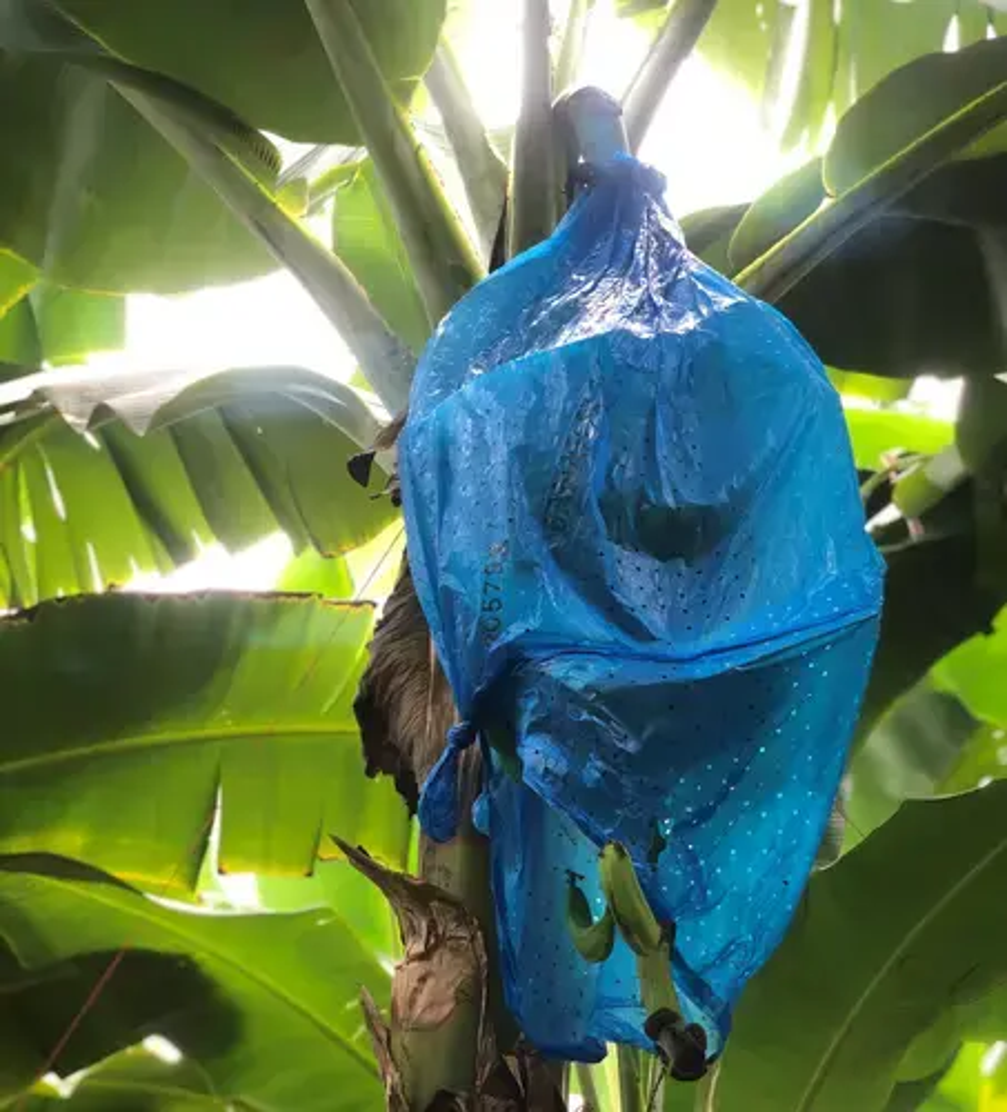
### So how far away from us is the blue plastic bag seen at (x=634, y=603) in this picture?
2.07 metres

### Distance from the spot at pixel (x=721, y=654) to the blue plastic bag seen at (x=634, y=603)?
0.12 metres

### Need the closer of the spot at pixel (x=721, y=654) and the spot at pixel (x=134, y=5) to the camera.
the spot at pixel (x=721, y=654)

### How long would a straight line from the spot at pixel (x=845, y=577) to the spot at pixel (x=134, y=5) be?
1.71 metres

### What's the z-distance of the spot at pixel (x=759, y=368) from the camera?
2.18 metres

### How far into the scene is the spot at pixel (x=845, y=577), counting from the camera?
2.07 metres

